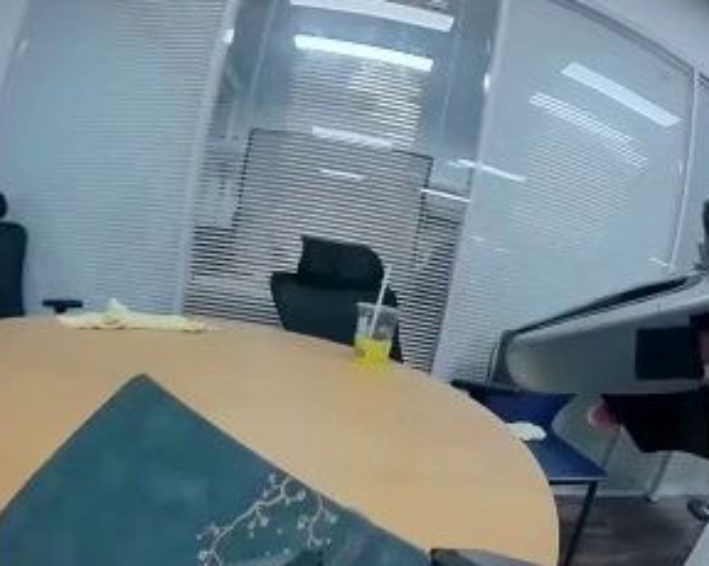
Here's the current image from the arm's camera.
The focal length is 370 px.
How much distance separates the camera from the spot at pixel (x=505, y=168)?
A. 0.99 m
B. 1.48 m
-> B. 1.48 m
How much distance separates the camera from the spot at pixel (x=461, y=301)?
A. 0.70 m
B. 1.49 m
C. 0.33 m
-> B. 1.49 m
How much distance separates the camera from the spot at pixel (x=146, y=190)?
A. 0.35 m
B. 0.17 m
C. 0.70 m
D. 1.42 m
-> D. 1.42 m
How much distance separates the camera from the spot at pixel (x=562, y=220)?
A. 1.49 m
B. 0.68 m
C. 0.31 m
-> A. 1.49 m
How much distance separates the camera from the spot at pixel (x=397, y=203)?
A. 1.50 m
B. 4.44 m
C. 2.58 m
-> A. 1.50 m
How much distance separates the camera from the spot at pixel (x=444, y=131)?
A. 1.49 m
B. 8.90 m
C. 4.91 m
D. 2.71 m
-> A. 1.49 m
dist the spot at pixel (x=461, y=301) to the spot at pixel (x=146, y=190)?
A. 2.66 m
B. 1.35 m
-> B. 1.35 m
